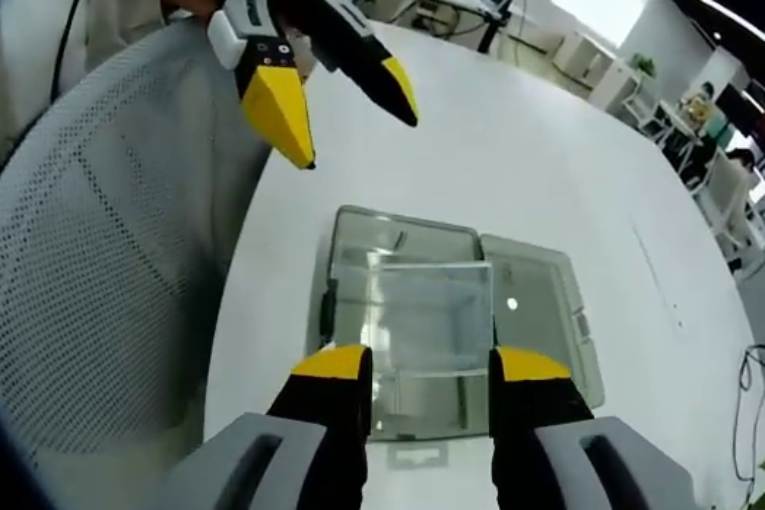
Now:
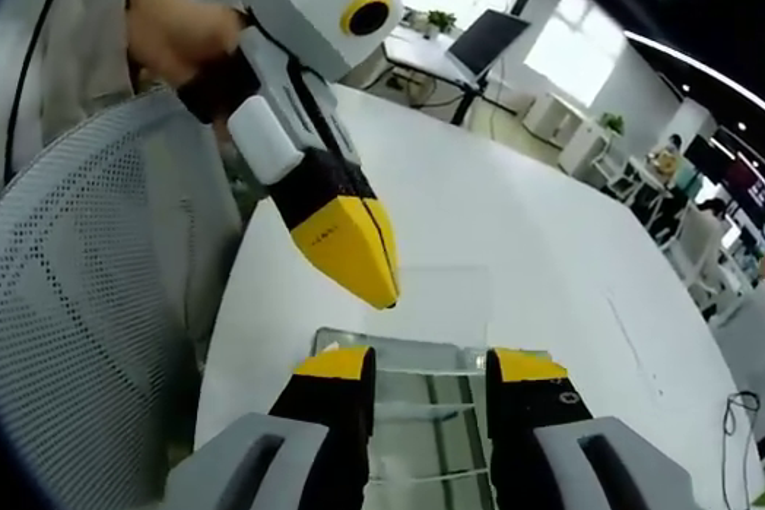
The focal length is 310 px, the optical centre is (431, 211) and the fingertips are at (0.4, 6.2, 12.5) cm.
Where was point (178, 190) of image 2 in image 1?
[207, 106]
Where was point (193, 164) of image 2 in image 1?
[219, 84]
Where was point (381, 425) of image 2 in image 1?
[398, 311]
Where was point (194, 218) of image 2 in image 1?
[223, 130]
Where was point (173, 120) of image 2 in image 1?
[198, 45]
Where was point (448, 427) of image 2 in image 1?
[465, 316]
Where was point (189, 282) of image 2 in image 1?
[219, 185]
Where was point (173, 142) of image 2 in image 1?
[201, 65]
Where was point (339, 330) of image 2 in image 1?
[359, 210]
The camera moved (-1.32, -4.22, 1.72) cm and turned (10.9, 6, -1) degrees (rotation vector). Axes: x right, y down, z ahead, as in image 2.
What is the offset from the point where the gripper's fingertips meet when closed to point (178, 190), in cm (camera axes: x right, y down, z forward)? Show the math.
In image 1: (207, 106)
Lens distortion: too large to triangulate
Depth by eye ≈ 18.4 cm
Right of the camera ≈ -19.9 cm
Down from the camera ≈ -1.7 cm
Offset = (right, down, depth) − fingertips = (-19.9, -1.7, 18.4) − (0.4, 6.2, 12.5) = (-20.3, -7.9, 5.9) cm
Is that point where the fingertips would close? no
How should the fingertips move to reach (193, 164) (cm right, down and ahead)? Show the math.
In image 1: (219, 84)
Lens distortion: too large to triangulate
Depth by eye ≈ 19.9 cm
Right of the camera ≈ -19.7 cm
Down from the camera ≈ -3.9 cm
Offset = (right, down, depth) − fingertips = (-19.7, -3.9, 19.9) − (0.4, 6.2, 12.5) = (-20.1, -10.1, 7.4) cm
Is that point where the fingertips would close? no
